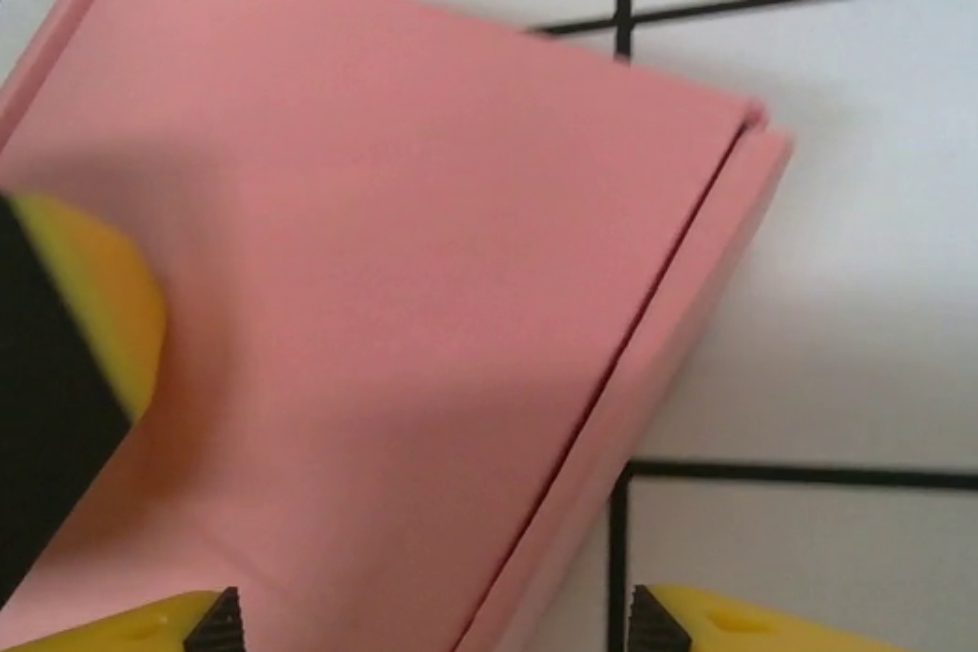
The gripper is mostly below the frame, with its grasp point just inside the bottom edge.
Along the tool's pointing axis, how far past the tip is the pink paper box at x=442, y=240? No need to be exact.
approx. 55 millimetres

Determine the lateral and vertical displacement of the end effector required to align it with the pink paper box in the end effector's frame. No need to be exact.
2 millimetres to the right, 33 millimetres up

